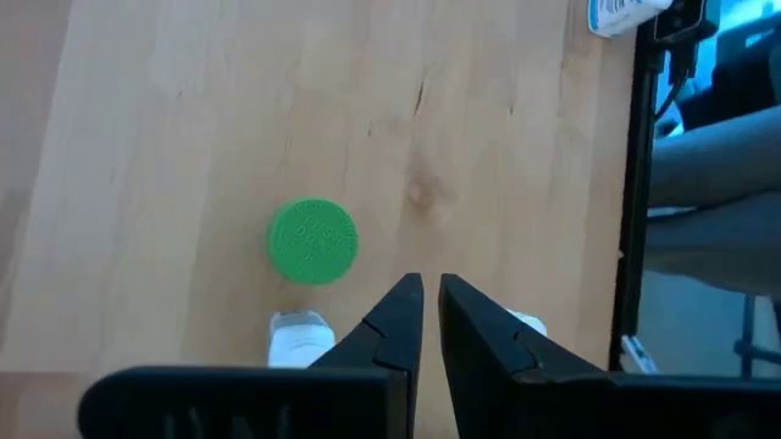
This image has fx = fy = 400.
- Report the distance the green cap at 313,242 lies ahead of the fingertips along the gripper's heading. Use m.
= 0.087
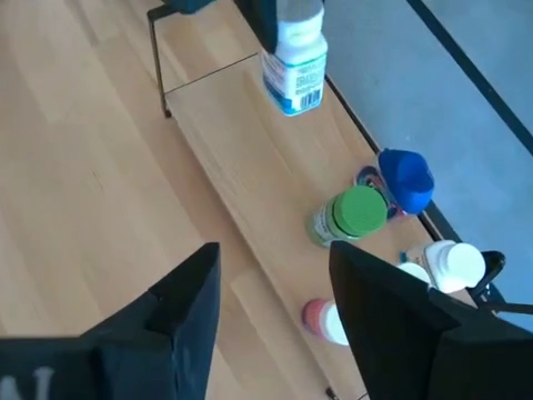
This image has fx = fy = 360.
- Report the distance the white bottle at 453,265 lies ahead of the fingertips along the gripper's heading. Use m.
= 0.195
